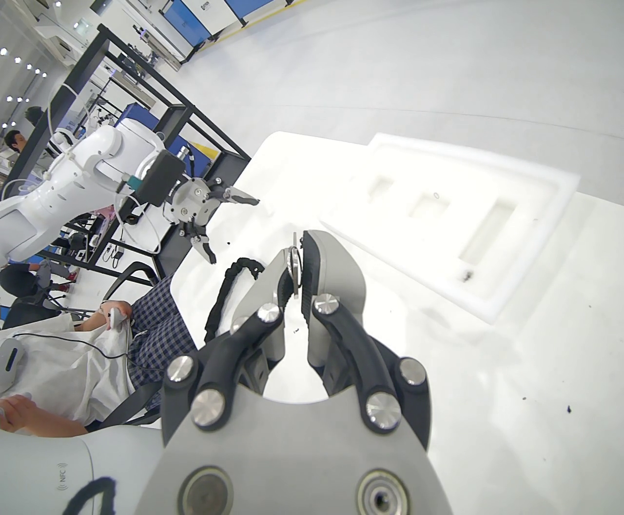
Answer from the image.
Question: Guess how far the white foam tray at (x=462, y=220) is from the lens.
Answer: About 313 millimetres.

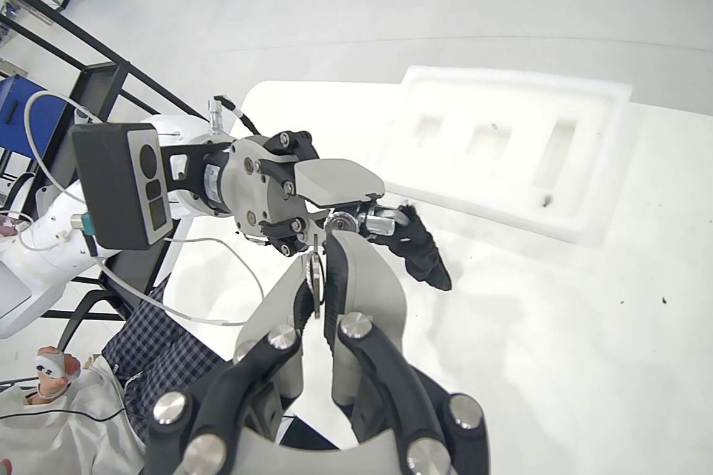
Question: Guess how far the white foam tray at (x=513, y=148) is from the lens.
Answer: About 391 millimetres.

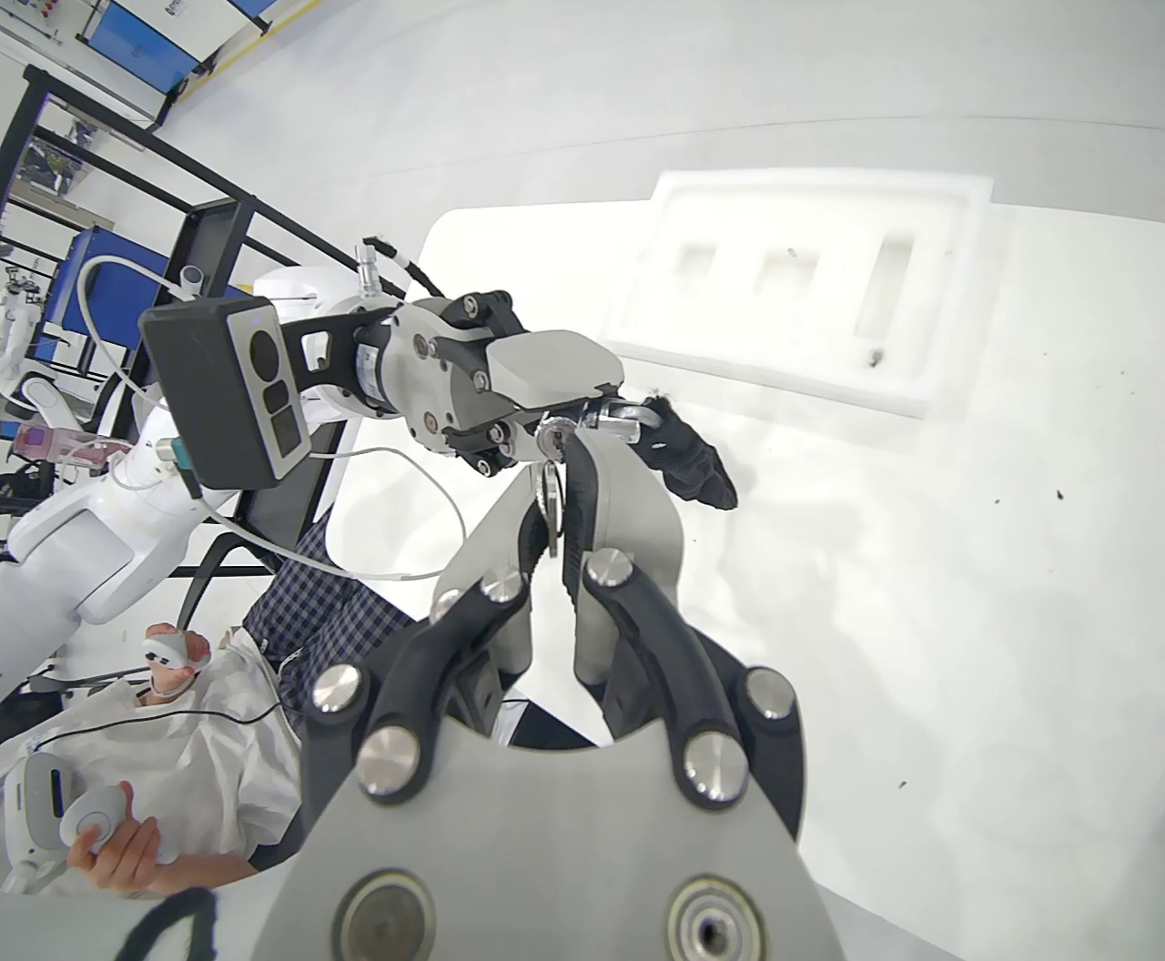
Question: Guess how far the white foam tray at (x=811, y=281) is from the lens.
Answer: About 391 millimetres.

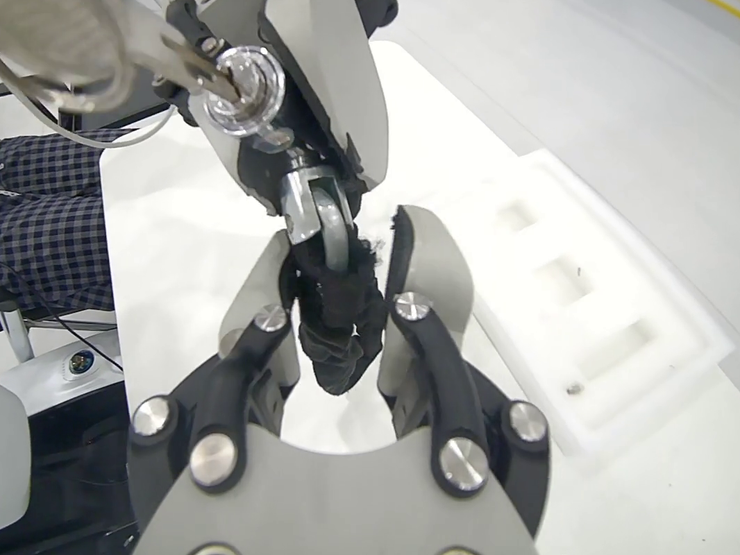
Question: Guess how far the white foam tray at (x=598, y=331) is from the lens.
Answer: About 333 millimetres.

